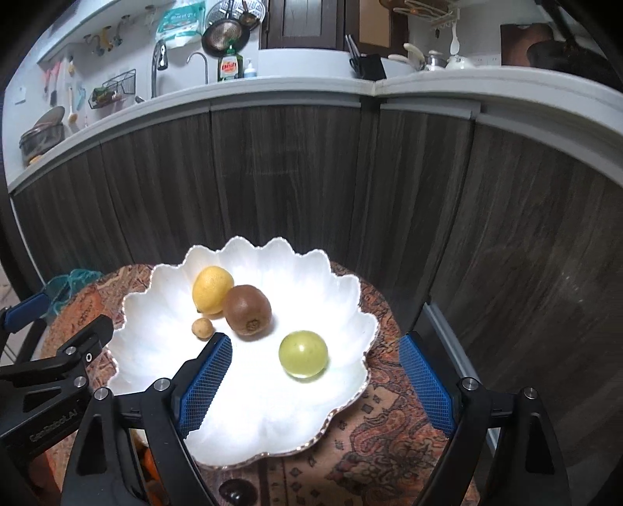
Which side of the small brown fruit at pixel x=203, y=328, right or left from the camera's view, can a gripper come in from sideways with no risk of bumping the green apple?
left
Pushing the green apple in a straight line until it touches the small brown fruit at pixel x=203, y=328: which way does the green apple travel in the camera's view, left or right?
left
